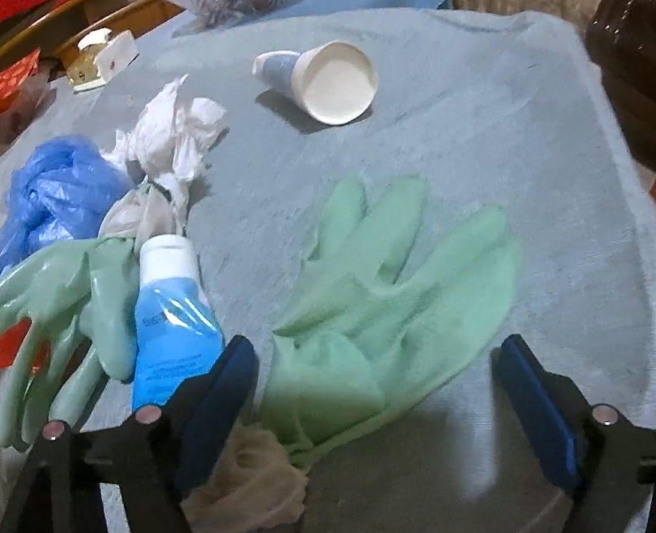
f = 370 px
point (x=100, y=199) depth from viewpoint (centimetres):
16
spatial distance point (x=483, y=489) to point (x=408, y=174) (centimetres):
15
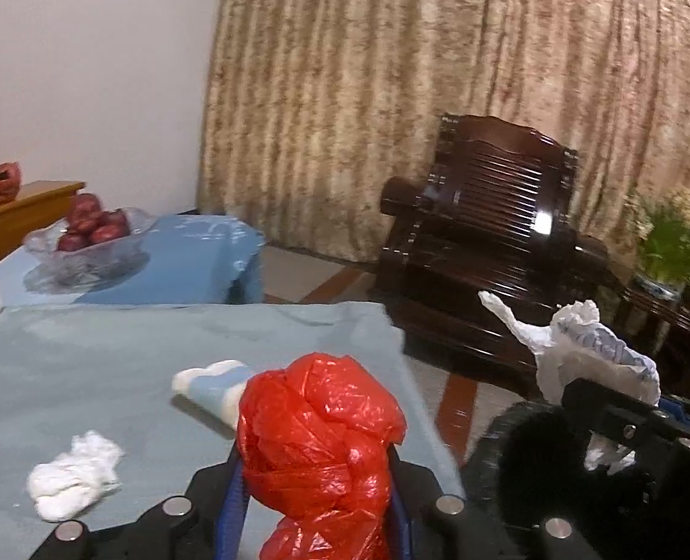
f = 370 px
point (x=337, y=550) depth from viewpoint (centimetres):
7
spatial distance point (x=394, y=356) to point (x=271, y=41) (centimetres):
227
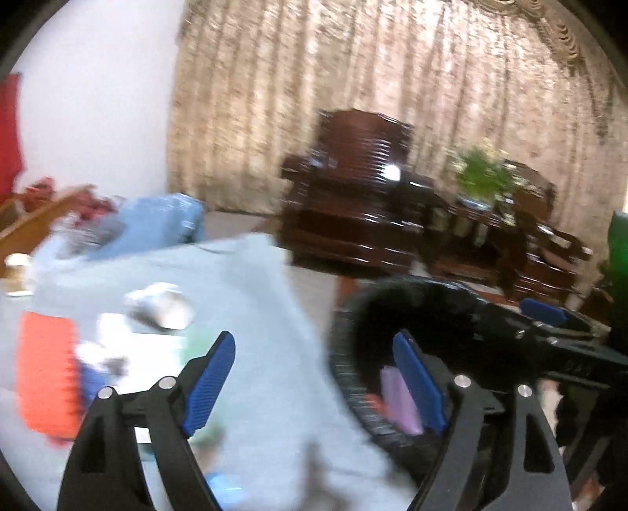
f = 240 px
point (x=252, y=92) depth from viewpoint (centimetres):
162
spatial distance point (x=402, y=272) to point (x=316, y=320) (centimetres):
56
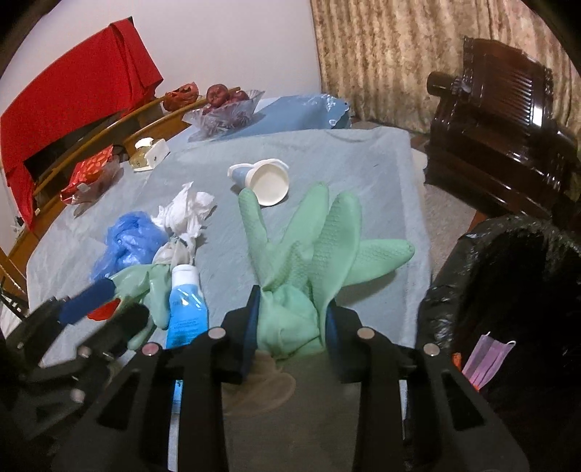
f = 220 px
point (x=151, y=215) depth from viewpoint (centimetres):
32
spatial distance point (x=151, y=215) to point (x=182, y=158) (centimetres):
22
